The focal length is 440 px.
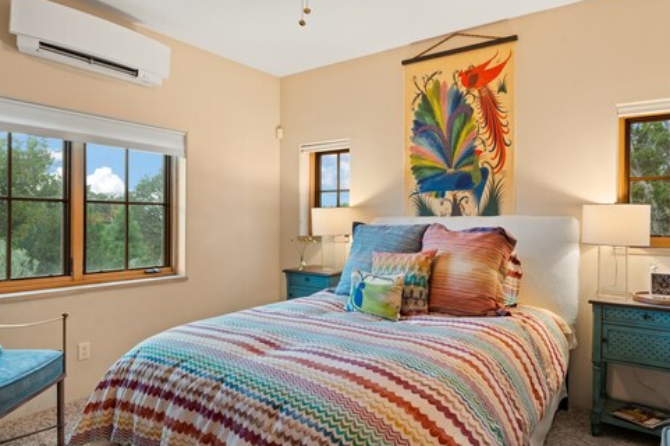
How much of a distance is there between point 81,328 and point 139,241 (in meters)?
0.74

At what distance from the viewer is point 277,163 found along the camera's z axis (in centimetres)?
439

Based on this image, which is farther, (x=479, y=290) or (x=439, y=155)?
(x=439, y=155)

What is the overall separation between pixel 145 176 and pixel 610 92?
3.34 meters

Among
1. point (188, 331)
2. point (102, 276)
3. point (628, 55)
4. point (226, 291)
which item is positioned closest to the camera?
point (188, 331)

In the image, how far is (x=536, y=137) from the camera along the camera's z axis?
115 inches

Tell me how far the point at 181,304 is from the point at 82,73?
179cm

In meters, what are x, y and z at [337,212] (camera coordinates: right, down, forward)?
(0.03, -0.09, 3.68)

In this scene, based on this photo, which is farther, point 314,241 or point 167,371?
point 314,241

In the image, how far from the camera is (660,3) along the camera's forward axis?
97.1 inches

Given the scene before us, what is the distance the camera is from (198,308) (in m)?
3.69

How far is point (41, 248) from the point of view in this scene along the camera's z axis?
296 centimetres

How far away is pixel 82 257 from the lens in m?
3.10

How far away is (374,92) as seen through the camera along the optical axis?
3.70m

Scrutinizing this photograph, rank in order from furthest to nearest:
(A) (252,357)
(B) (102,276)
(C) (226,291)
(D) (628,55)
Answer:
(C) (226,291) > (B) (102,276) > (D) (628,55) > (A) (252,357)

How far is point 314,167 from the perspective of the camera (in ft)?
14.2

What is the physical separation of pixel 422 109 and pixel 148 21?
82.7 inches

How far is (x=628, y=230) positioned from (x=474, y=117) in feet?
4.39

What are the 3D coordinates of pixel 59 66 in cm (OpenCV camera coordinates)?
(-173, -99, 286)

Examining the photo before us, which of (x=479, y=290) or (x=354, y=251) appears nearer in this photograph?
(x=479, y=290)

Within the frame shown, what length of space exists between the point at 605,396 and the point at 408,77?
2.59 meters

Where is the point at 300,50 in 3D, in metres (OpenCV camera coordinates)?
(-0.29, -1.45, 3.69)

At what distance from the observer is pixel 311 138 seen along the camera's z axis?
4.15 m
